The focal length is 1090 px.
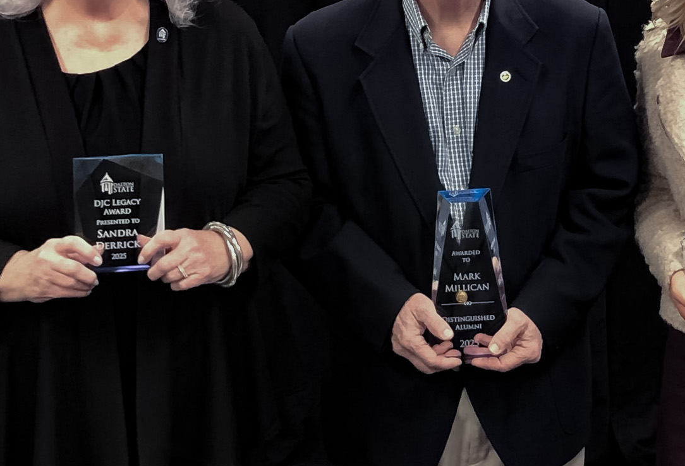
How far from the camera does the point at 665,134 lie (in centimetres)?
205

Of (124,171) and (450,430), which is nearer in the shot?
(124,171)

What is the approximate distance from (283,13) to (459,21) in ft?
5.06

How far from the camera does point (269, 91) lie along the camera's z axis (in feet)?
6.54

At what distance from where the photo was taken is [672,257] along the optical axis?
2072 mm

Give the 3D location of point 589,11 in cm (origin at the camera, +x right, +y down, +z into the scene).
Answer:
(48, -43, 208)

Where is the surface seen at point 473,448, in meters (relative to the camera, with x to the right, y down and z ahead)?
(0.25, 0.41, 2.11)

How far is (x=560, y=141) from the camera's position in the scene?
2.01m

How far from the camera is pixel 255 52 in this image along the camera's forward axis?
6.54ft

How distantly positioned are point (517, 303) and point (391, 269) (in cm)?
24

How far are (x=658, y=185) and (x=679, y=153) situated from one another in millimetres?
201

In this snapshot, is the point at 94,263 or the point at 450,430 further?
the point at 450,430

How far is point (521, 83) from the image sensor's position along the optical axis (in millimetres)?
1984

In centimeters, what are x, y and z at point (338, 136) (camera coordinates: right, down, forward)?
(-1, -18, 205)

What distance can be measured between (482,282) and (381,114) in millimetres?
363

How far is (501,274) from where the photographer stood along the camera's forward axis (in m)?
1.91

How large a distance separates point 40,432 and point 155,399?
0.19m

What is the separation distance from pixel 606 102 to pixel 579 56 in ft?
0.34

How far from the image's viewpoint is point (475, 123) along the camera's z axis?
2.01 meters

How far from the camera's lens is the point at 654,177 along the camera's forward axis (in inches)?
86.0
